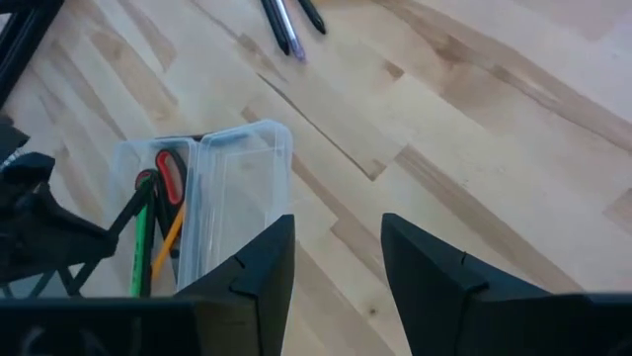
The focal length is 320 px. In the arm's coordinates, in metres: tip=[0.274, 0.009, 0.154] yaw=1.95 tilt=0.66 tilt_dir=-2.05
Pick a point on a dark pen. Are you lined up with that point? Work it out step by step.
Dark pen: at (314, 14)
Where the gripper would land if lowered straight down: (421, 224)
Offset right in the image ≈ -0.090 m
Offset up in the image ≈ 0.201 m
Image right, in the arm's axes = (cos(yaw), sin(yaw)) = (cos(1.95), sin(1.95)) = (-0.370, 0.929)
Image up, in the arm's axes = (-sin(yaw), cos(yaw)) = (-0.929, -0.370)
Move = offset right × image right + offset up × image up = -0.090 × (-0.370, 0.929) + 0.201 × (-0.929, -0.370) = (-0.153, -0.158) m
Target = tip + move = (0.274, 0.009) + (-0.153, -0.158) = (0.121, -0.149) m
Distance to move = √((-0.153)² + (-0.158)²) = 0.220 m
Lined up (within 0.02 m)? 0.220 ≥ 0.02, so no
